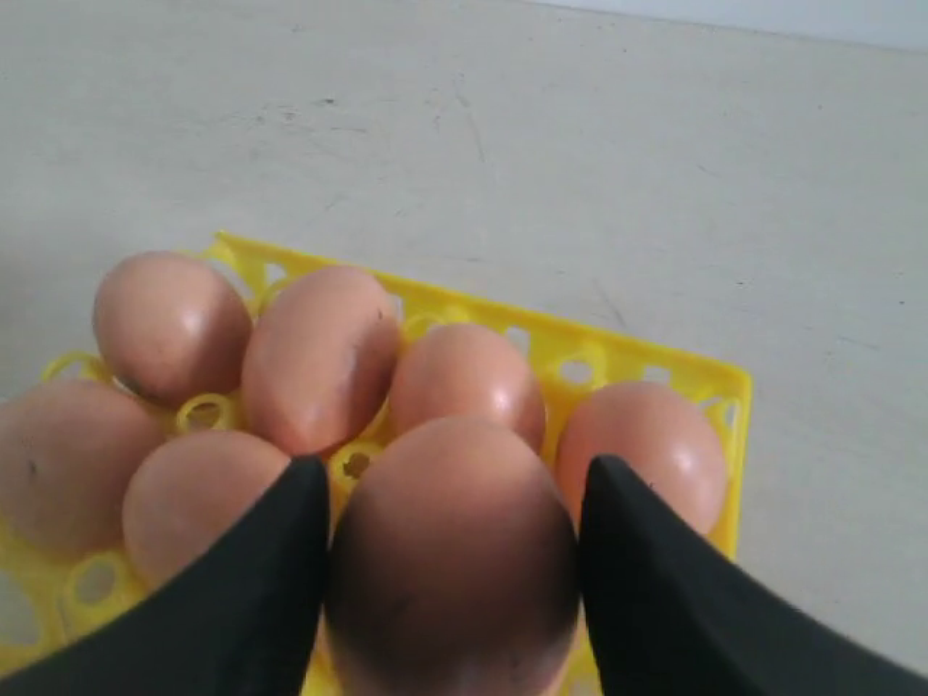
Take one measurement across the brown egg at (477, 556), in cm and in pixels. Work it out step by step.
Real size ≈ 3.7 cm
Opposite edges: (331, 556), (574, 556)
Size in the image = 574 − 331 = 243 px
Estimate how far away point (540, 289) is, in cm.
29.0
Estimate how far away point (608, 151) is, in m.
0.342
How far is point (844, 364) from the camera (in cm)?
26.2
